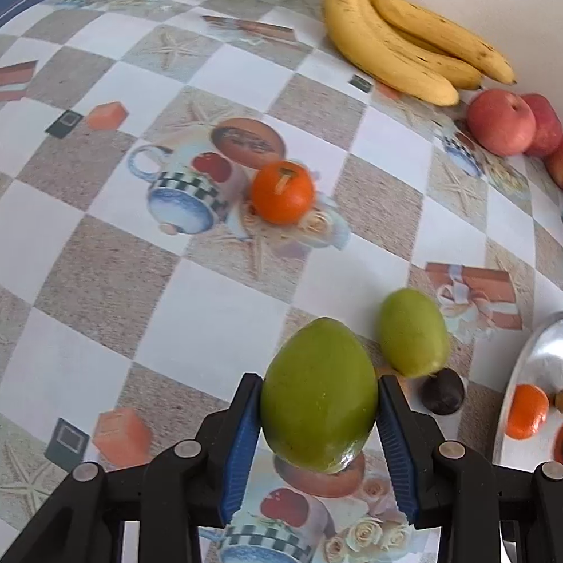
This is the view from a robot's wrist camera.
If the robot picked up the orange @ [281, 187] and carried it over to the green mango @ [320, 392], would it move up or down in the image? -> down
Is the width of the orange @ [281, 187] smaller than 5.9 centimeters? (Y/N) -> Y
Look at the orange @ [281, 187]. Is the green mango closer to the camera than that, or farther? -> closer
